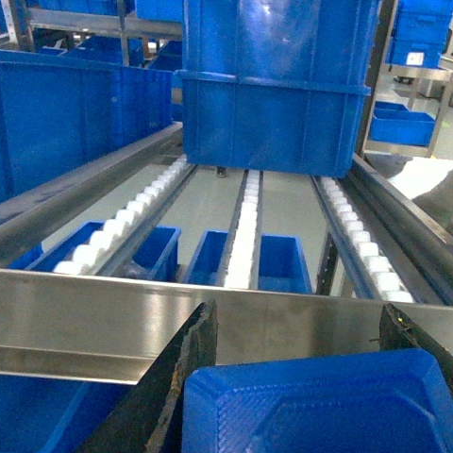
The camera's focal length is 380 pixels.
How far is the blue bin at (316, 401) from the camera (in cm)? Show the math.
Real size ≈ 4.6 cm
Opposite edges: (184, 401), (451, 401)
Size in the image = 451 − 184 = 267 px
Distance from the camera = focal length × real size / size in the image = 380 × 4.6 / 267 = 6.5 cm
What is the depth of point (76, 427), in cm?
62.8
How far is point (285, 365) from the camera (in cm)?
6.4
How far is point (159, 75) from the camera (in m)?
0.945
